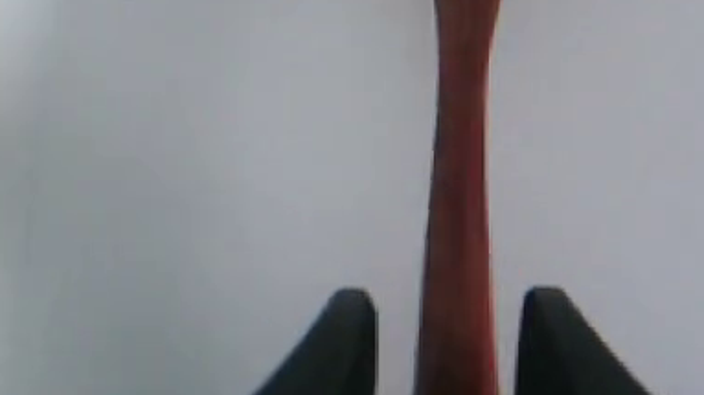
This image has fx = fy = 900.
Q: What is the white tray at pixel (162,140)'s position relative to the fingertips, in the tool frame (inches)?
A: left by 2.1, up by 0.4, forward by 2.0
